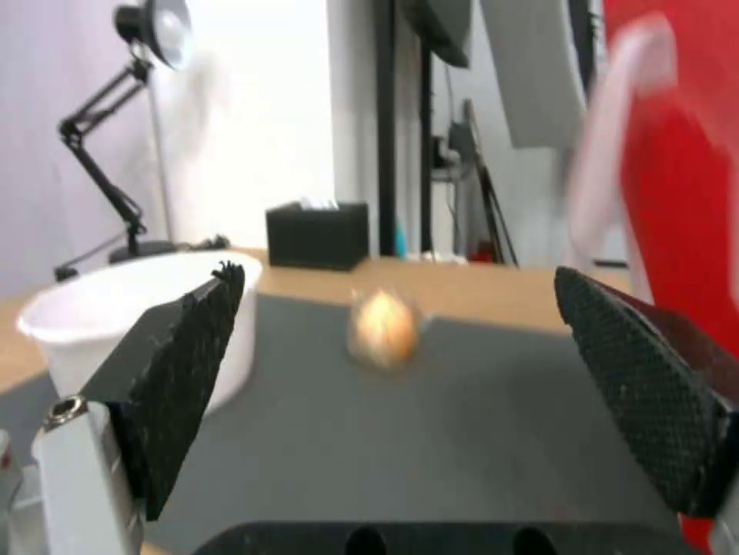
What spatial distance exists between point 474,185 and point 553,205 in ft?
1.96

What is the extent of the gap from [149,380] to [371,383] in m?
0.38

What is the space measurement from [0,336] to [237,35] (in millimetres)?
651

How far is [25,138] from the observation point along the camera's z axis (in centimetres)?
109.6

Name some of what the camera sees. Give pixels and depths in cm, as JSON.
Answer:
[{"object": "bowl", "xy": [123, 307], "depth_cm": 47.5}, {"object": "mat", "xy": [462, 432], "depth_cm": 36.6}, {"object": "knotted bag", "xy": [383, 327], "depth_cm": 45.2}]

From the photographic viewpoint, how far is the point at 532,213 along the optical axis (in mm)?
2914

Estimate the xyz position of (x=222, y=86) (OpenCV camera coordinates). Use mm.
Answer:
(-377, -364, 942)

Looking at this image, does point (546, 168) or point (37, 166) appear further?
point (546, 168)

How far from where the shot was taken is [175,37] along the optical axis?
2.607ft

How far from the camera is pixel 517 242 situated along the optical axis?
3002 mm

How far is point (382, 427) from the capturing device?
37.8 cm

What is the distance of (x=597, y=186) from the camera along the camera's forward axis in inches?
8.48

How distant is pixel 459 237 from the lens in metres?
2.26

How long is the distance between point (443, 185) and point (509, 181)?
1.26m

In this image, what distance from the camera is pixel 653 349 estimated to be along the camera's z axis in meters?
0.08

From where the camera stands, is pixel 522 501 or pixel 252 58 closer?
pixel 522 501

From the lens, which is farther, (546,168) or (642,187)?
(546,168)

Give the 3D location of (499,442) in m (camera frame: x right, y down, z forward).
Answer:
(0.121, 0.115, 0.353)
